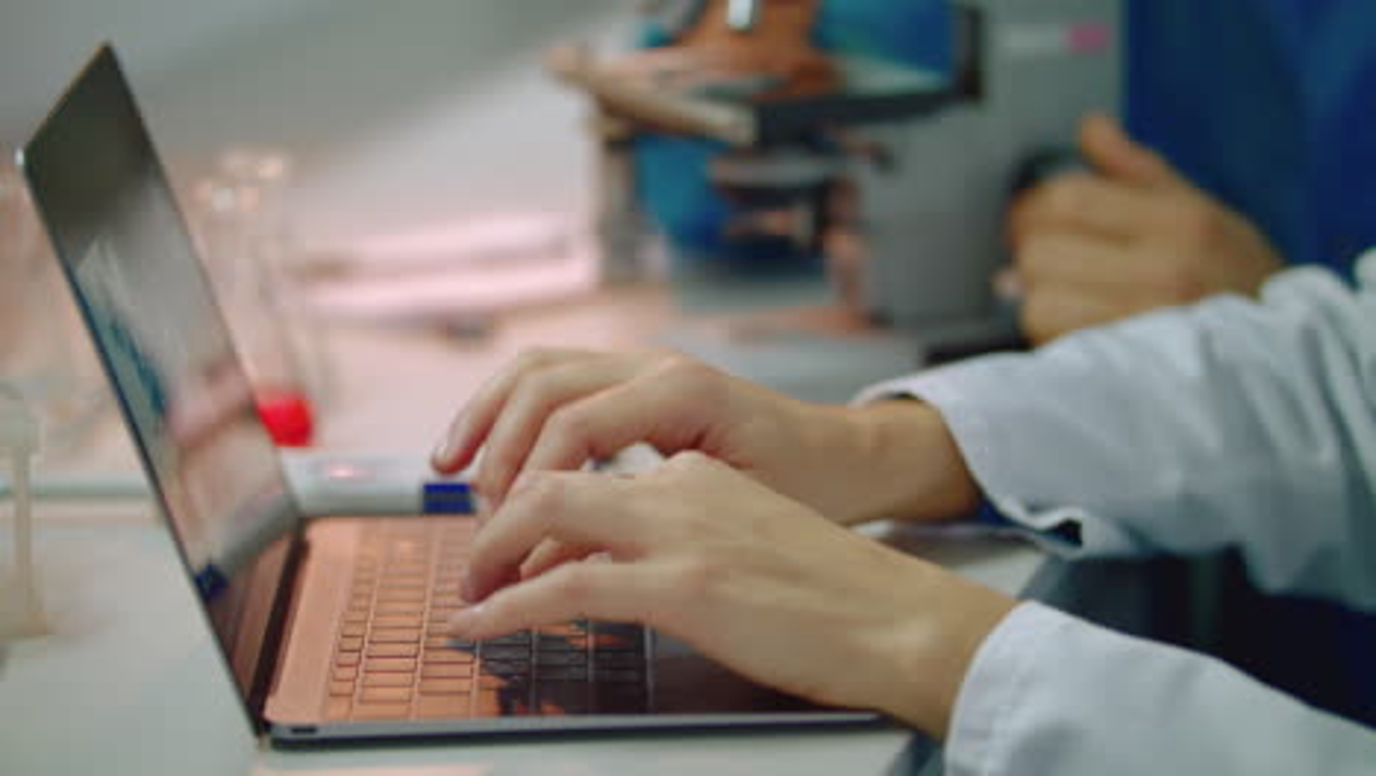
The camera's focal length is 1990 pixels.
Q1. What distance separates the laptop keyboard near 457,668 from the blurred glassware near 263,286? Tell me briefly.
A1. roughly 45.4 cm

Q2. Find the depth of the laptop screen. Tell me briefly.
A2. The laptop screen sits about 66.6 cm away.

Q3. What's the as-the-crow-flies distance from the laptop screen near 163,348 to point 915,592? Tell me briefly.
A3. Looks like 26.3 cm.

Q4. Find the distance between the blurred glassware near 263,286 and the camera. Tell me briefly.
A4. Looks like 104.5 cm.

